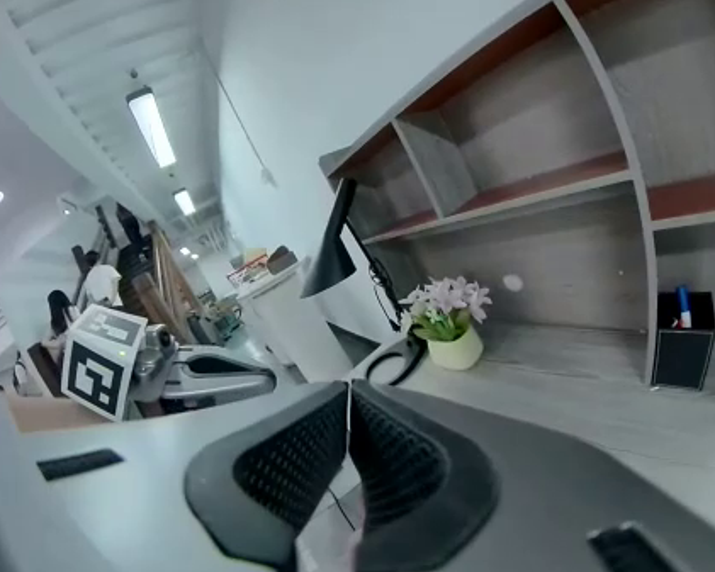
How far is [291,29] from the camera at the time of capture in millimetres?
636

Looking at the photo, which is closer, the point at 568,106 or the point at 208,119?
the point at 568,106

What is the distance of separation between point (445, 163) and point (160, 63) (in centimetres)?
231.2

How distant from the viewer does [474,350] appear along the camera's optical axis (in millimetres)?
568

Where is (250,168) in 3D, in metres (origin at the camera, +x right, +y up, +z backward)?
(-0.822, 0.885, -1.752)

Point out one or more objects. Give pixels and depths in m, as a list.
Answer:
- flowers [450,321]: 0.561 m

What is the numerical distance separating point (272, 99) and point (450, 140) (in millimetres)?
980

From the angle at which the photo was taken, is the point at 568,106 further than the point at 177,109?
No

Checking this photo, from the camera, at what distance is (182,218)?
3453 millimetres

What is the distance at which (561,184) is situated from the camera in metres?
0.274

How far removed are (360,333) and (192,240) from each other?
129.37 inches

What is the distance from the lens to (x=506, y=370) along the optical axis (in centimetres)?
49.6

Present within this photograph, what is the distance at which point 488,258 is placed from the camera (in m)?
0.584

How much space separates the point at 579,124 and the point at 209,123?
9.397 ft

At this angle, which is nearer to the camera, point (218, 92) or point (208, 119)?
point (218, 92)

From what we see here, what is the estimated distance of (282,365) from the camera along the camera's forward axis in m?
2.268

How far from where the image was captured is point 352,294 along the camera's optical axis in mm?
1581

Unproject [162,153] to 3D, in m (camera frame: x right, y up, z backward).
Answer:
(-1.866, 1.220, -1.892)
